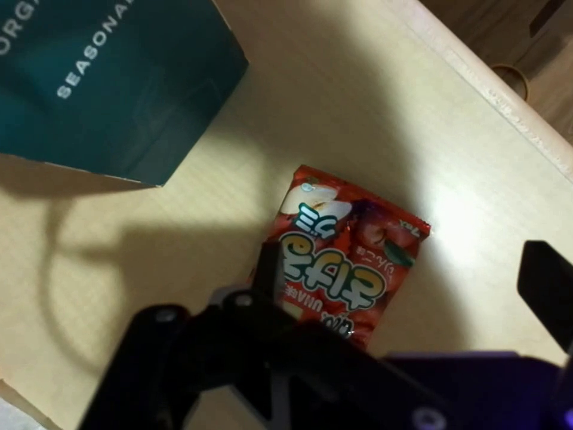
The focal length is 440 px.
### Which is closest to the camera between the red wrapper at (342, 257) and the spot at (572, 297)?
The spot at (572, 297)

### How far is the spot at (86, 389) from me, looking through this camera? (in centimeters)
Roughly 32.1 centimeters

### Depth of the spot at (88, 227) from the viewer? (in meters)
Roughly 0.328 meters

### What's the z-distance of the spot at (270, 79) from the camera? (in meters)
Roughly 0.321 meters

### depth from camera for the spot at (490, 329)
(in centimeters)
Roughly 29.6 centimeters

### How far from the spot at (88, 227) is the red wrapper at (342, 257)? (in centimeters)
Roughly 18.5 centimeters

